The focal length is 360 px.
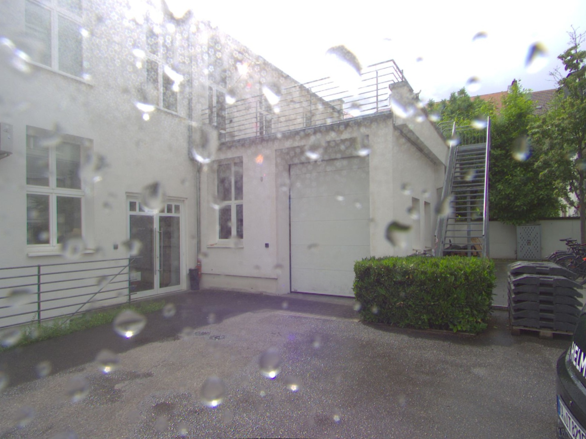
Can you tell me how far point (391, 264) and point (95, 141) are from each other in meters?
6.81

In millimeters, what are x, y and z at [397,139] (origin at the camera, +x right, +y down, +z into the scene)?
(2282, -1700, 8115)

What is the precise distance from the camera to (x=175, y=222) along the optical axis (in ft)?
36.1

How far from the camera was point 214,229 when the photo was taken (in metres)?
10.6

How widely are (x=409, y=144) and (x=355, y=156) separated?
1448 millimetres

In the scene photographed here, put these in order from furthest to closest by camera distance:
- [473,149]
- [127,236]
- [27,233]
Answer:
[473,149]
[127,236]
[27,233]

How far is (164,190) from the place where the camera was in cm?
960

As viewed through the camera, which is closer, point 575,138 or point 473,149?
point 575,138

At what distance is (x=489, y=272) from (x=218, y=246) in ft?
22.5

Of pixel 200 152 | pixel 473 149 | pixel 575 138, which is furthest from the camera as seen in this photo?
pixel 473 149

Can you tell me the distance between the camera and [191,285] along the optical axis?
1031 cm

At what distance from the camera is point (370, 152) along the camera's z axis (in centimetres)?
813

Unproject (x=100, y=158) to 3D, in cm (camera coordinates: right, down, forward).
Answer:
(-441, -135, 798)

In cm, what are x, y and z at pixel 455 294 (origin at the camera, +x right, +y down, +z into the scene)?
(234, 105, 537)

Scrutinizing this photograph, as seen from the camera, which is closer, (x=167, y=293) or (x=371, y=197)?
(x=371, y=197)

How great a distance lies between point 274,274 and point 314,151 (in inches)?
128

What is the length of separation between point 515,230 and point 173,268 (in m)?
14.7

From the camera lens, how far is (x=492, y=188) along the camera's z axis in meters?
16.6

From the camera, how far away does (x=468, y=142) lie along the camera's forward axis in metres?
17.5

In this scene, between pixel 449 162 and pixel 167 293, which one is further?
pixel 449 162

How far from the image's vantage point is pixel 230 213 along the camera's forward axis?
39.9ft

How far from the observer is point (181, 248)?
10.2 m

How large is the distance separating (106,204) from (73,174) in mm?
2254
